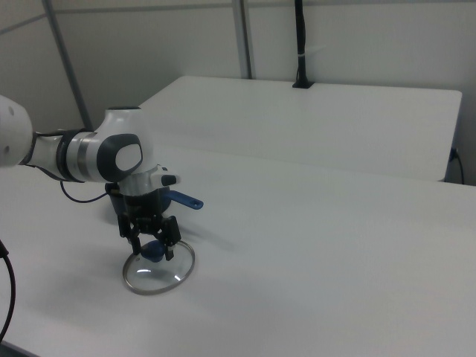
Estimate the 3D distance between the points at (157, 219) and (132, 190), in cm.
8.8
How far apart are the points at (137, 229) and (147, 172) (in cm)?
14.9
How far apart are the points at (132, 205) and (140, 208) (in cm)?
1.7
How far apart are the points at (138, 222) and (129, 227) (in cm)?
6.4
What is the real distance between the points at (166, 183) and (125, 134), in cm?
14.6
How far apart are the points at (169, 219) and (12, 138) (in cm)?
40.4
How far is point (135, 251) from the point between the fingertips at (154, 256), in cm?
4.6
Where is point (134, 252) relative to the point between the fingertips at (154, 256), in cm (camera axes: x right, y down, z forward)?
-4.6, -0.7, 0.8
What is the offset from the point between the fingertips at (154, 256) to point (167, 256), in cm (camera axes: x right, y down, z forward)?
3.6, -0.6, -3.6
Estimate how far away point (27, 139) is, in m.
0.650
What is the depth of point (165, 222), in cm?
95.8
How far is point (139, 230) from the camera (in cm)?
100.5
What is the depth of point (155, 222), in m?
0.973
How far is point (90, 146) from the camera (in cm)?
81.7
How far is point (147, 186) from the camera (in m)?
0.933
